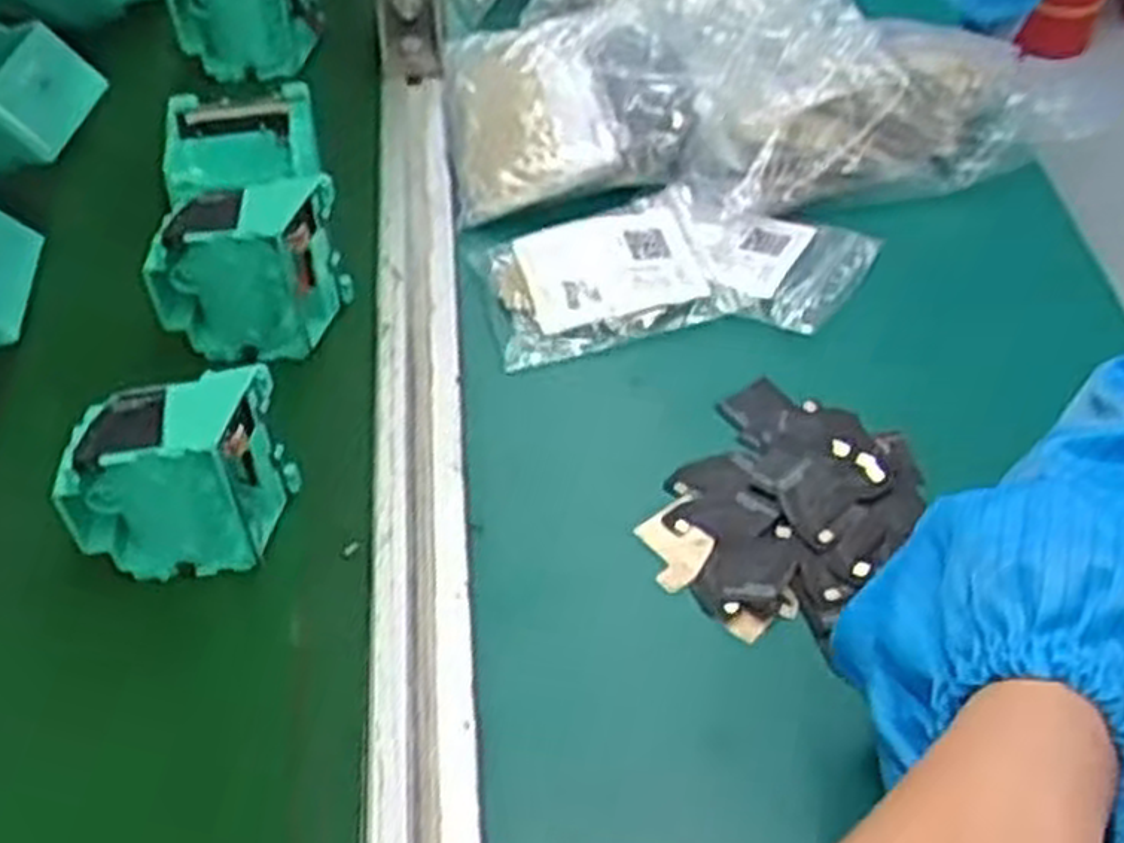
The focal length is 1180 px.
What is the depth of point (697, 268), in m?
0.544
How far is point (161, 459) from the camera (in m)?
0.435
